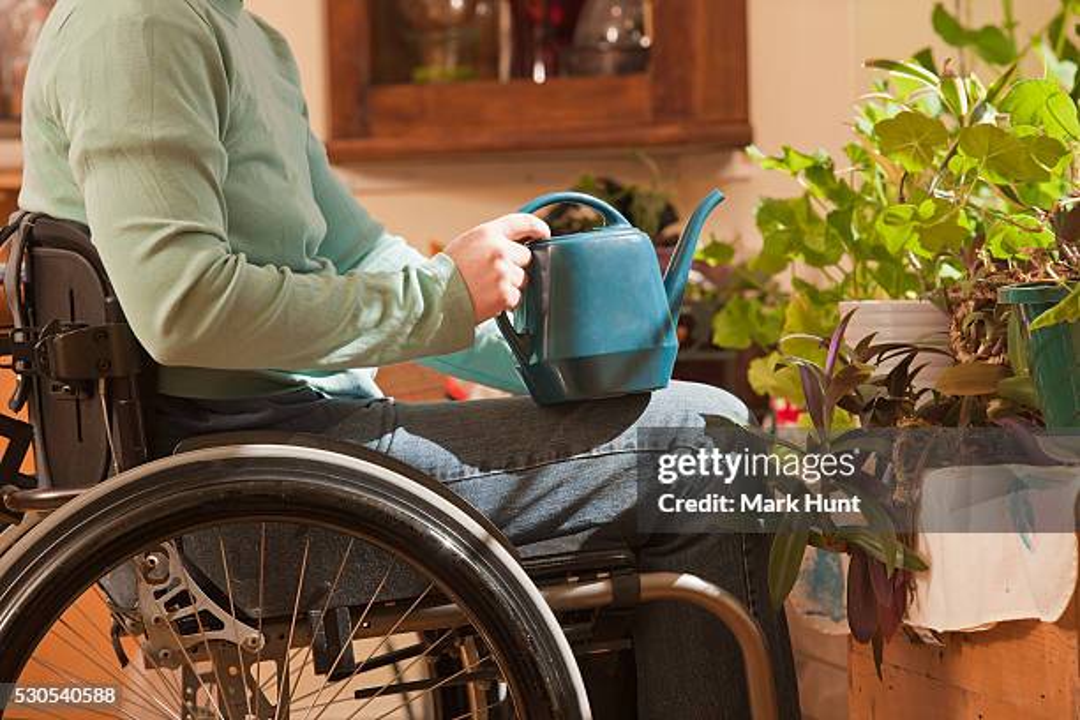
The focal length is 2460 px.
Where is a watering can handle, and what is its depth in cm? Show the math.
Position in the image: (539, 205)
Endpoints: (510, 348), (588, 195)
Size in pixels = sqrt((588 - 510)^2 + (348 - 195)^2) = 172 px
Real size ≈ 16.7 cm
Depth = focal length * real size / size in pixels = 2460 * 16.7 / 172 = 238.8 cm
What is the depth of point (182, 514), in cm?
214.1
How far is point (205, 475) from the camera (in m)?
2.144
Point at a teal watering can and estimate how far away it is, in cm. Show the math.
Position in the image: (600, 307)
Endpoints: (540, 403), (713, 191)
Size in pixels = sqrt((713 - 540)^2 + (403 - 191)^2) = 274 px
Real size ≈ 26.1 cm
Depth = focal length * real size / size in pixels = 2460 * 26.1 / 274 = 234.3 cm
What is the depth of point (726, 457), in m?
2.379
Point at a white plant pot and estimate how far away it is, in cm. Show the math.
Position in the image: (902, 330)
Endpoints: (842, 302), (952, 360)
Size in pixels = sqrt((952 - 842)^2 + (360 - 302)^2) = 124 px
Real size ≈ 14.1 cm
Depth = focal length * real size / size in pixels = 2460 * 14.1 / 124 = 279.7 cm
